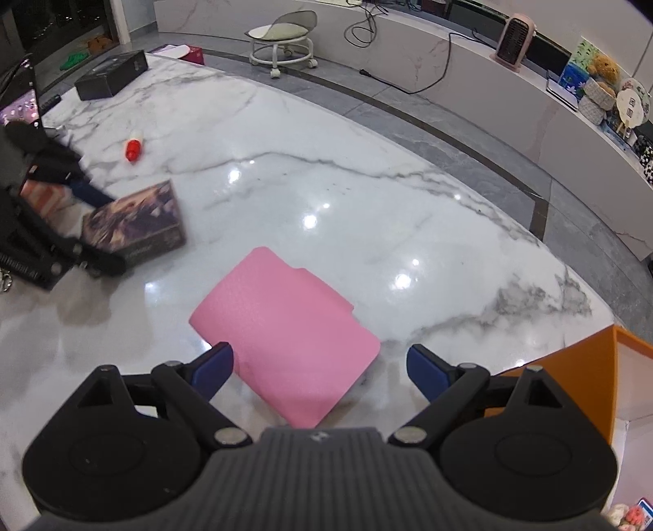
depth from camera for the orange container near [571, 380]
Tell me briefly. -> 3.7 in or so.
Is it more than 9.3 in from the camera to pixel [576, 351]? Write 1 for yes and 0 for no. -> 0
Depth ordering question: the black box near [112, 76] in front of the white stool near [282, 43] relative to the camera? Write 1 for yes and 0 for no. -> 1
please estimate depth for pixel [346, 352]
Tell me briefly. -> 6.5 in from the camera.
